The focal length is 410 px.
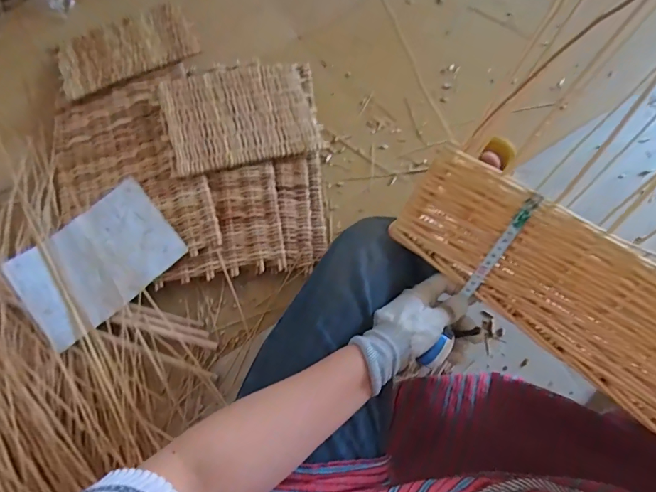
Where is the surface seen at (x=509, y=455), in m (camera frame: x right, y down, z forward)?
(0.297, 0.344, 0.698)

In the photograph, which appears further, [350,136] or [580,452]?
[350,136]

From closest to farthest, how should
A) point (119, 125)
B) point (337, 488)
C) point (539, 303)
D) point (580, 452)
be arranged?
1. point (337, 488)
2. point (539, 303)
3. point (580, 452)
4. point (119, 125)

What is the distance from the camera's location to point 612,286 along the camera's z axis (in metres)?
0.45

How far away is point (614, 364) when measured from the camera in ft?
1.51

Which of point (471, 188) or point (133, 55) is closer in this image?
point (471, 188)

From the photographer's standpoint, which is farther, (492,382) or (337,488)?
(492,382)

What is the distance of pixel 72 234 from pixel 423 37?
0.96 metres

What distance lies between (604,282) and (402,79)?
0.73m

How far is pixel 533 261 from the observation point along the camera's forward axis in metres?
0.47

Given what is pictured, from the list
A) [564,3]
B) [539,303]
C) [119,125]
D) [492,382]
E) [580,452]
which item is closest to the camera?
[539,303]

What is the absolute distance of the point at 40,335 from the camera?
2.538 feet

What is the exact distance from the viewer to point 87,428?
2.415 feet

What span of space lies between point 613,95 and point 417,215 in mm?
787

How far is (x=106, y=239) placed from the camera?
2.742ft

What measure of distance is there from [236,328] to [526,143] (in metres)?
0.78

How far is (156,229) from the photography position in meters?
0.84

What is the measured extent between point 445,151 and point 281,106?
56.3cm

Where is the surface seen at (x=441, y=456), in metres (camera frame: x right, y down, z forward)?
(0.197, 0.370, 0.742)

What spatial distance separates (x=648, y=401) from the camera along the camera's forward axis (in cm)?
45.4

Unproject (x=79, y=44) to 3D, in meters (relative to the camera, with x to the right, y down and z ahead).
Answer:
(-0.629, -0.509, 1.016)

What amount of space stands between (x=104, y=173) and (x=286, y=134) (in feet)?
1.31

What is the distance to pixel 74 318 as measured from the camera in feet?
2.59
